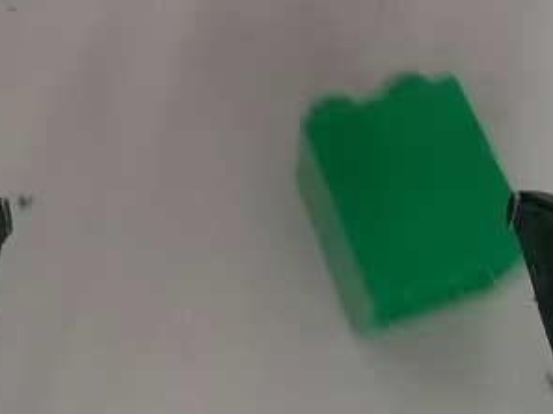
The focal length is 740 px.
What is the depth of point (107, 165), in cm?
18.1
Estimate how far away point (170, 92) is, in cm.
18.8
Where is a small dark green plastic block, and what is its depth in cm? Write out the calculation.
Location: (403, 187)
Endpoints: (370, 99), (448, 303)
Apparent span = √((448 - 370)² + (303 - 99)²) = 218 px
True span ≈ 4.3 cm
Distance from the camera = focal length × true span / apparent span = 740 × 4.3 / 218 = 14.6 cm
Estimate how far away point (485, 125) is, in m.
0.174
